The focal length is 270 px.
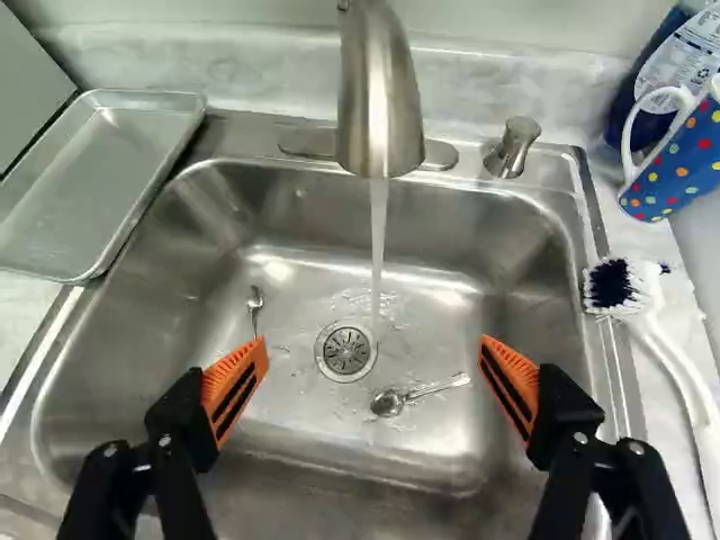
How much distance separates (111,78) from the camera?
421 millimetres

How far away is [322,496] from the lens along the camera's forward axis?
0.391 m

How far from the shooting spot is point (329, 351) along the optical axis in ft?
1.604

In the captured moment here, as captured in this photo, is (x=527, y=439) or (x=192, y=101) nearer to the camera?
(x=527, y=439)

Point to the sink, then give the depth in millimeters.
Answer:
[450, 225], 419 millimeters

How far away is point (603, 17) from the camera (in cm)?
29.2

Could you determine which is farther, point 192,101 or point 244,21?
point 192,101

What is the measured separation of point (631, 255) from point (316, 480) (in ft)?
1.713

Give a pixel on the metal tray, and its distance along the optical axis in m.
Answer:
(79, 169), 0.383 m

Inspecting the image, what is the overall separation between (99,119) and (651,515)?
0.720 m

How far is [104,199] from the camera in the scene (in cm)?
35.6

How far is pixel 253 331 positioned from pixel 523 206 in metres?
0.484

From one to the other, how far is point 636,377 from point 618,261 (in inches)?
4.51

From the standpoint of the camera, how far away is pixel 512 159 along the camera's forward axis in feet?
1.141

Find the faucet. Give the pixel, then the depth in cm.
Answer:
(381, 101), 13.5 cm

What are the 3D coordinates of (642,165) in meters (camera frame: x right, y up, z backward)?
(0.316, 0.134, -0.303)

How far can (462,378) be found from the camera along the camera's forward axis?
456 mm

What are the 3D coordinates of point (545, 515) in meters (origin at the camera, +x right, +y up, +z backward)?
(0.053, -0.071, -0.080)

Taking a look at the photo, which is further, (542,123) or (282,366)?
(282,366)

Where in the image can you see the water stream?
(379,241)

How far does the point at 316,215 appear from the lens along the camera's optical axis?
1.476 ft

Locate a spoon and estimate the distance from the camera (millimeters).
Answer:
(388,403), 450 millimeters

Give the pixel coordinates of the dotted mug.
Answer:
[681, 158]
